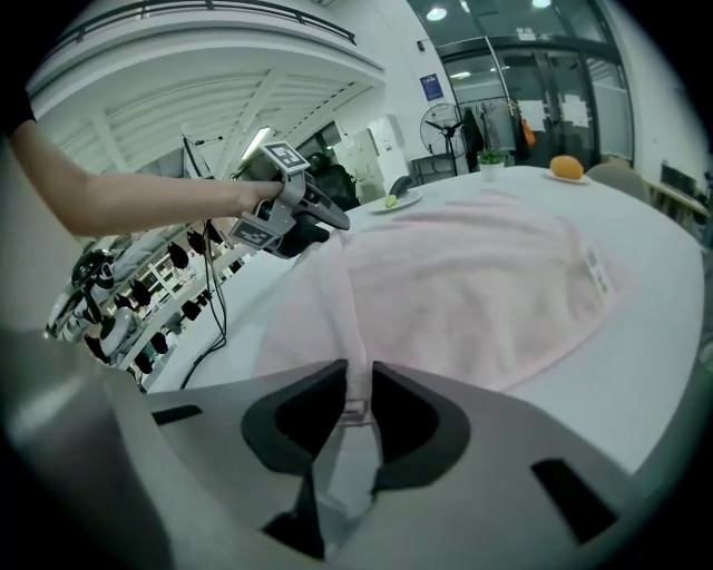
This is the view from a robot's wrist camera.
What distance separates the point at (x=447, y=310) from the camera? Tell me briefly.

Depth: 124 millimetres.

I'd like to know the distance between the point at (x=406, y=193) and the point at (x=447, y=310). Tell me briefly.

The distance is about 419 millimetres.

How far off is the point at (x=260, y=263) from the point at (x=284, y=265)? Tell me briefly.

About 186 millimetres apart.

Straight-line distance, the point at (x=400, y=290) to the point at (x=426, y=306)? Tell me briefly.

roughly 29 millimetres

